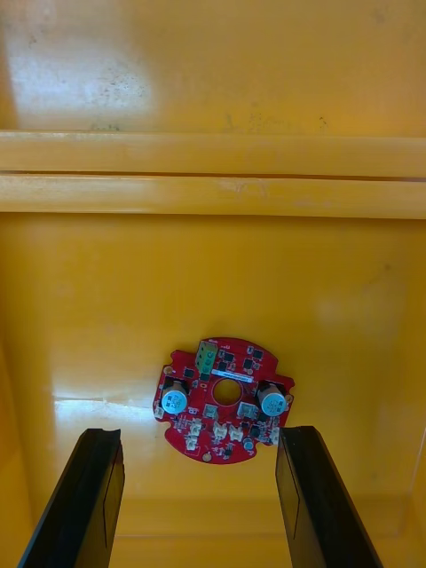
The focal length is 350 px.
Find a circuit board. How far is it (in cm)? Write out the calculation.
Position in the image: (222, 401)
Edges: (160, 380), (285, 421)
Apparent size = √((285 − 160)² + (421 − 380)²) = 132 px
Real size ≈ 9.1 cm
Depth = focal length × real size / apparent size = 350 × 9.1 / 132 = 24.1 cm
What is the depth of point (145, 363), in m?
0.235
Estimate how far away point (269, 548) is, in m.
0.285
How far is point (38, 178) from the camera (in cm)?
13.8
